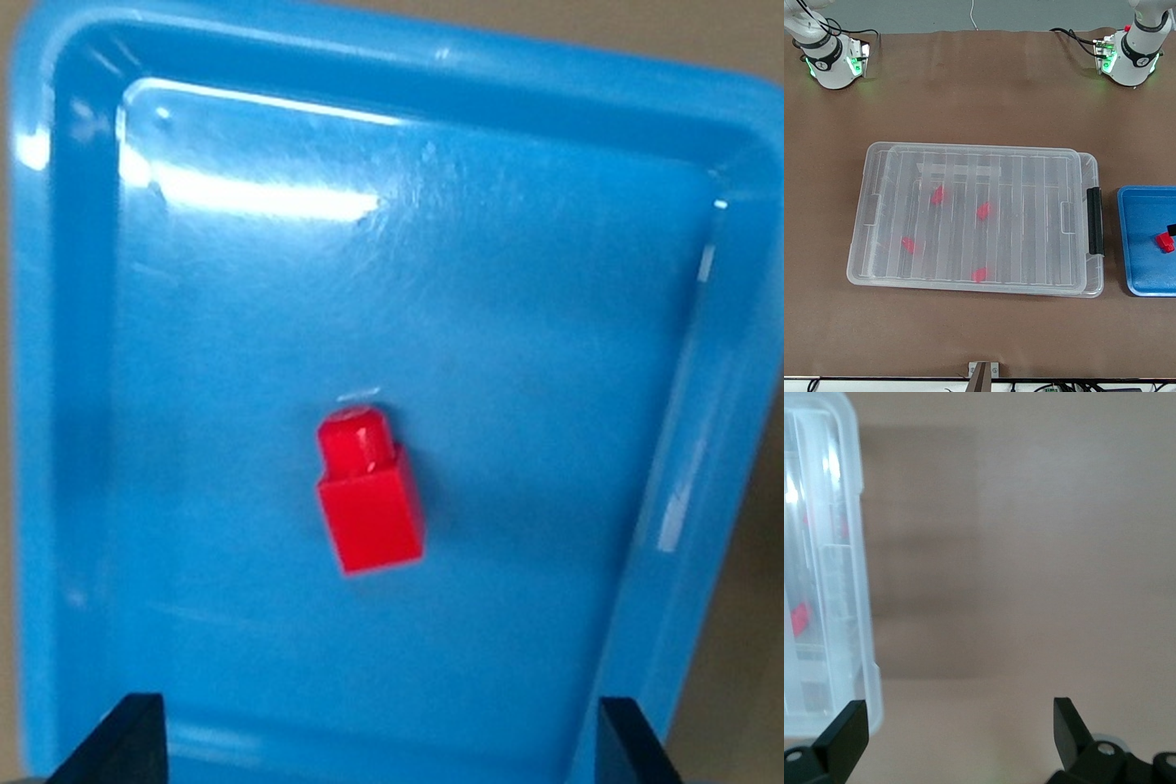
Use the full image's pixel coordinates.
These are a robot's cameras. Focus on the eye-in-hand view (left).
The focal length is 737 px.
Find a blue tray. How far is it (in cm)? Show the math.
Pixel: (42, 474)
Opposite edges: (13, 385), (738, 505)
Size in pixels = sqrt((738 - 13)^2 + (505 - 385)^2) = 735 px
True size ≈ 26.2 cm
Depth = focal length * true size / size in pixels = 737 * 26.2 / 735 = 26.3 cm
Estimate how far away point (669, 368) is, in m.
0.277
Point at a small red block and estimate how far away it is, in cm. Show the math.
Pixel: (369, 498)
Opposite edges: (344, 409), (387, 569)
Size in pixels = sqrt((387 - 344)^2 + (569 - 409)^2) = 166 px
True size ≈ 6.0 cm
Depth = focal length * true size / size in pixels = 737 * 6.0 / 166 = 26.6 cm
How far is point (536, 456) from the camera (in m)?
0.289
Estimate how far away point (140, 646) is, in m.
0.320
